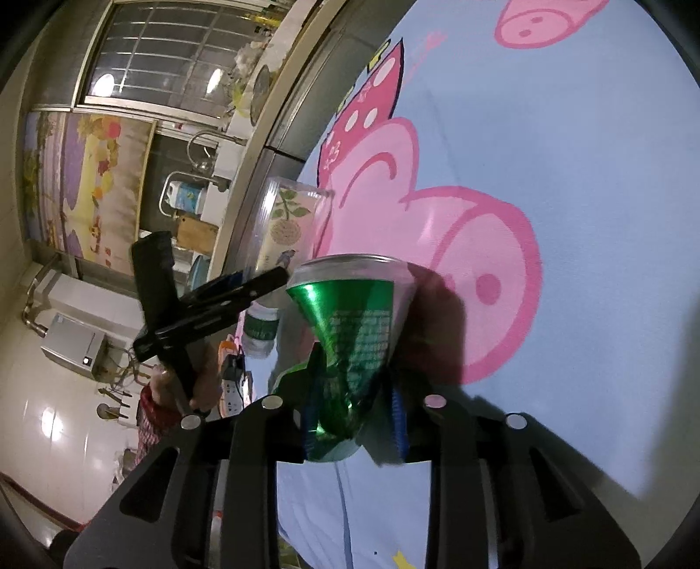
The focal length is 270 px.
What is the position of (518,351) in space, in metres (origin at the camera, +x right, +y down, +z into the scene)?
(0.054, 0.021, 0.074)

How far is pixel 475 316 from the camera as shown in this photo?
0.092m

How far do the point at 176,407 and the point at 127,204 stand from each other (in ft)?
5.240

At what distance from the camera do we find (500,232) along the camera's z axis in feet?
0.285

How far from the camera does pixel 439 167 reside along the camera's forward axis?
0.121 m

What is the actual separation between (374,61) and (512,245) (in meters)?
0.328

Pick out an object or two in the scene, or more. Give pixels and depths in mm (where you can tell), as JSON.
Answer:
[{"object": "power strip", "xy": [232, 394], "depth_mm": 586}, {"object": "tap", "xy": [212, 134], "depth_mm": 941}, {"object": "red sleeve", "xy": [157, 415]}, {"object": "crushed green can", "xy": [355, 328], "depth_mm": 98}]

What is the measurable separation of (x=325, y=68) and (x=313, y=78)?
0.135ft

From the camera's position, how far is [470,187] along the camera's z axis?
103mm

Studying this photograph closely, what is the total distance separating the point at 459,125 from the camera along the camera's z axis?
111 mm

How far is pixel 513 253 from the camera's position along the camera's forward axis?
0.081 m

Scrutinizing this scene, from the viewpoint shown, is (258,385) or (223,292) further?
(258,385)

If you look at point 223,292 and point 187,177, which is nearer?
point 223,292

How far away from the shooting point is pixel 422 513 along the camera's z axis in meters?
0.087

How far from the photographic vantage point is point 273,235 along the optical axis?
225mm

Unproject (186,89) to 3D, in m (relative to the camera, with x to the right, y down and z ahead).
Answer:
(-0.847, -1.010, 0.903)

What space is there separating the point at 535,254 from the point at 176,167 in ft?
5.192

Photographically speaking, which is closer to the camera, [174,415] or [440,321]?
[440,321]
